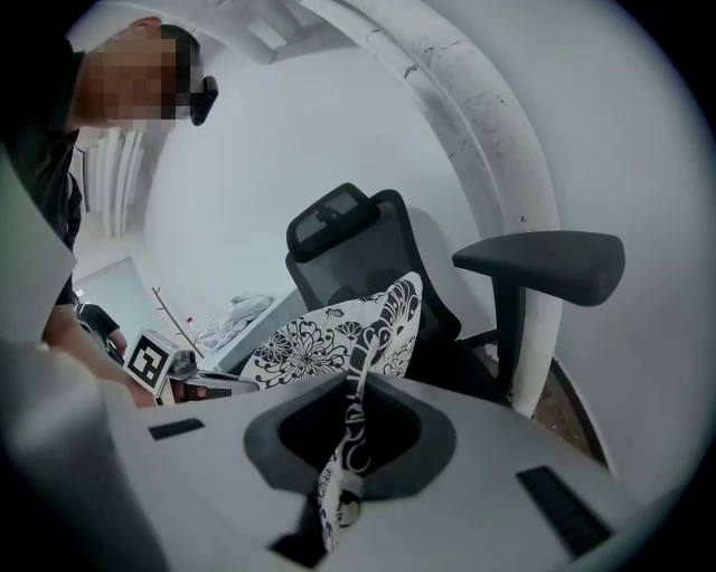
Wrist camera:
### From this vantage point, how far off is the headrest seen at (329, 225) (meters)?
About 0.522 meters.

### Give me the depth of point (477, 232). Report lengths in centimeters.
About 56.2 centimeters.

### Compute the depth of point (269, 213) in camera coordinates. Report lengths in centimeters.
About 73.6 centimeters.

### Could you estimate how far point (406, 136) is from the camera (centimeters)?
About 49.1 centimeters.

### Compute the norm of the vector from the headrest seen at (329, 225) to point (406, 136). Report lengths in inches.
About 17.6 inches.

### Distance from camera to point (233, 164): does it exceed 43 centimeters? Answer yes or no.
Yes.

